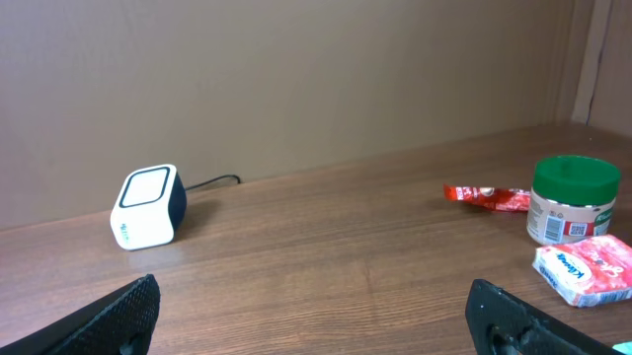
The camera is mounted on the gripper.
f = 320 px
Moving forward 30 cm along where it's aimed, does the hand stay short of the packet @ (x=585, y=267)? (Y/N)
N

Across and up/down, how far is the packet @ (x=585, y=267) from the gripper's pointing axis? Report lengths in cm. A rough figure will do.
right: 24 cm, down: 12 cm

